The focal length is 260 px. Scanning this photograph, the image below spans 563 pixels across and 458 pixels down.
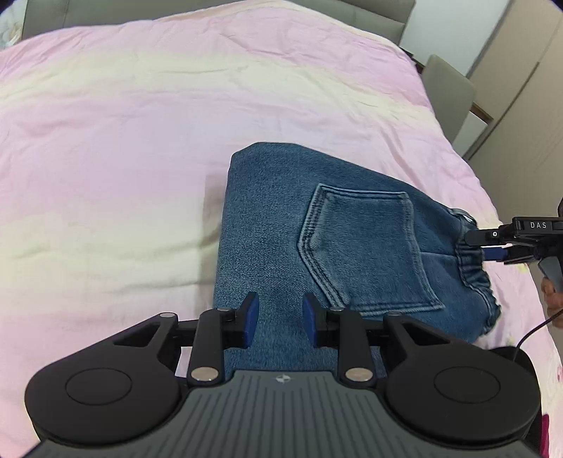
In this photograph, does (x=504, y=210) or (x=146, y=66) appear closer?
(x=146, y=66)

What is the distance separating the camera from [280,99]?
466mm

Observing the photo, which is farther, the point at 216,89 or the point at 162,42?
the point at 162,42

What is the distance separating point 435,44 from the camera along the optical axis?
116.2 centimetres

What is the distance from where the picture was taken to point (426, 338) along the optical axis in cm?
7.9

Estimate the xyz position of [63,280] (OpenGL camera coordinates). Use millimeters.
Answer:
(-201, -42, -175)

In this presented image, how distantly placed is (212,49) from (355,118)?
407mm

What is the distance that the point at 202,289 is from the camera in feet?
0.74

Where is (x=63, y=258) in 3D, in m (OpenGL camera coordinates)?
(-0.211, -0.022, -0.186)

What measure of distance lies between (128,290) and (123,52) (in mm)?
592

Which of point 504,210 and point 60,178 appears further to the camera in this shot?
point 504,210

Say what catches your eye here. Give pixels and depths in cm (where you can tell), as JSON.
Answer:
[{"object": "waistband", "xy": [472, 268]}, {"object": "grey chair", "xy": [447, 92], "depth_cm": 100.1}]

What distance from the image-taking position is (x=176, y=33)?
53.6 centimetres

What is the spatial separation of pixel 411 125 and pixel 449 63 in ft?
4.78

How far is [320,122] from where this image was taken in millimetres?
466

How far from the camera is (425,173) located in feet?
1.62

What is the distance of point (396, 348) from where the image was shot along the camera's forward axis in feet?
0.25

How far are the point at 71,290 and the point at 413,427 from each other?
0.26 metres
